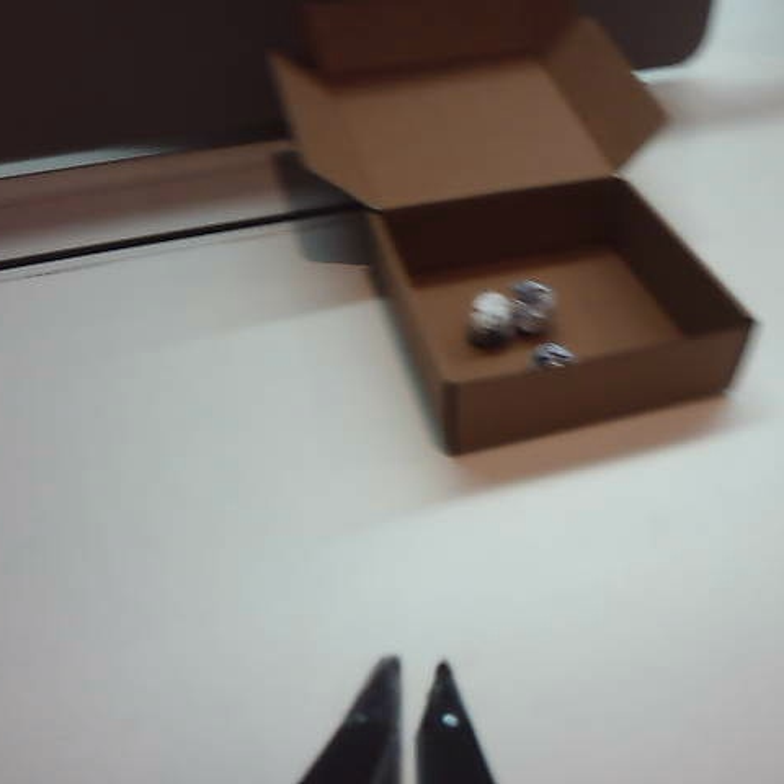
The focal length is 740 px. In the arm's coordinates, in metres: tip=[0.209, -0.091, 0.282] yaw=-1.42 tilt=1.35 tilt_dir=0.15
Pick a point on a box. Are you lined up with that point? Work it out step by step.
Box: at (670, 365)
Spot straight below the gripper: below the image
Gap right in the image ≈ 0.121 m
Gap up in the image ≈ 0.313 m
Image right, in the arm's axes = (cos(yaw), sin(yaw)) = (cos(-1.42), sin(-1.42)) = (0.150, -0.989)
Image up, in the arm's axes = (-sin(yaw), cos(yaw)) = (0.989, 0.150)
Move = gap right × image right + gap up × image up = 0.121 × (0.150, -0.989) + 0.313 × (0.989, 0.150) = (0.328, -0.073) m
Goal = tip + move = (0.209, -0.091) + (0.328, -0.073) = (0.537, -0.164) m
Distance to move = √(0.328² + (-0.073)²) = 0.336 m
Lined up (within 0.02 m)? 0.336 ≥ 0.02, so no
